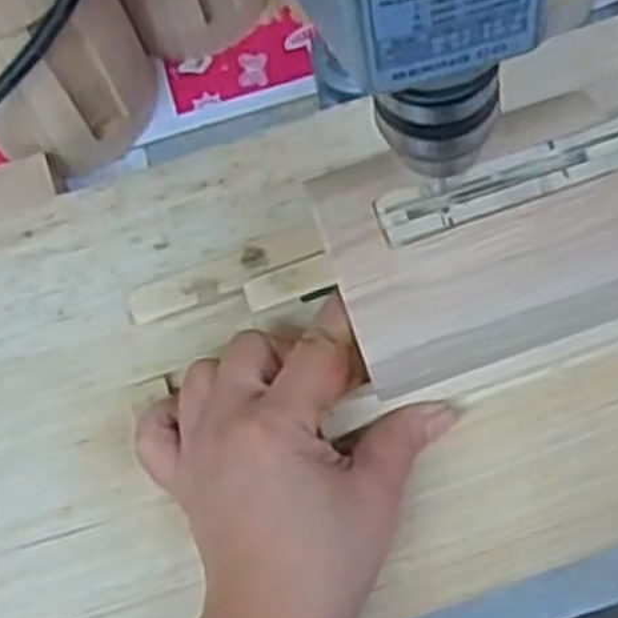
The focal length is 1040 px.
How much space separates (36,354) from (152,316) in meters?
0.05

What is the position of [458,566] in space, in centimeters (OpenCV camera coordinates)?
(5.4, 9.3, 36.7)

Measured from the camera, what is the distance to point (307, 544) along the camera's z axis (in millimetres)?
323

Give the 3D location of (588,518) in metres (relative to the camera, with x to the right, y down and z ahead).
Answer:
(0.101, 0.076, 0.368)

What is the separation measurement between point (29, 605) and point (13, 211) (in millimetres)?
163

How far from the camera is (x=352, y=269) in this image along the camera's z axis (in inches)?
12.63

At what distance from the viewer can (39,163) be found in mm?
461

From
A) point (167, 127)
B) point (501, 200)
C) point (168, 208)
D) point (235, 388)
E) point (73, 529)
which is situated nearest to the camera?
point (501, 200)

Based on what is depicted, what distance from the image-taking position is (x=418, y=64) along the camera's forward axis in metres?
0.23

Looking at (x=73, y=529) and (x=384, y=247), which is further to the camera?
(x=73, y=529)

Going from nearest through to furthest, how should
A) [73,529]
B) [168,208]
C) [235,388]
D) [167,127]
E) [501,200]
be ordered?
[501,200] → [235,388] → [73,529] → [168,208] → [167,127]

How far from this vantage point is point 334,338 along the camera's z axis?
0.35 m

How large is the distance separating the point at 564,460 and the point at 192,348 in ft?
0.49

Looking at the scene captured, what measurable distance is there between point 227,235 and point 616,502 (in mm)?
187

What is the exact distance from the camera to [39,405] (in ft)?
1.36

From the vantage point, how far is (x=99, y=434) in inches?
15.94

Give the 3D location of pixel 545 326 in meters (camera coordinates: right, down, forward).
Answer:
(0.077, 0.006, 0.335)

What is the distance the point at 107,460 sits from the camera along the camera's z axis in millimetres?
401

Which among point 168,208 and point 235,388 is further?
point 168,208

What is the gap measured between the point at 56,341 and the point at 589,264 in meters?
0.21

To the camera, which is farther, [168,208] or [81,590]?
[168,208]

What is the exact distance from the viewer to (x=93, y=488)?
39.9 centimetres

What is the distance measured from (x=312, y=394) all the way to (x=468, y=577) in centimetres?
9.2
